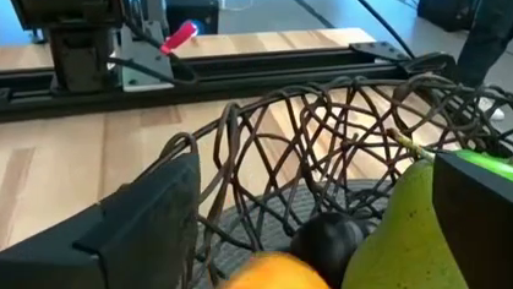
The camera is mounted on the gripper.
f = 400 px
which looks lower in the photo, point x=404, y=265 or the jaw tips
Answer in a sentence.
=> In the photo, point x=404, y=265 appears lower than the jaw tips.
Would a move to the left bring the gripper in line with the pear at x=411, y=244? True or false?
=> false
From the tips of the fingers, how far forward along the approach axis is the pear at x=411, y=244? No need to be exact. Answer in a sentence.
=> Ignoring sideways offset, the pear at x=411, y=244 is ahead of the fingertips along the gripper's pointing direction by 20 millimeters.
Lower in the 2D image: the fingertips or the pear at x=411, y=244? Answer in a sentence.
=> In the 2D image, the pear at x=411, y=244 appears lower than the fingertips.
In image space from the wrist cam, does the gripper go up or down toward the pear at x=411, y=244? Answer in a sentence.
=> The gripper, to aim squarely at the pear at x=411, y=244, must move in the image down.
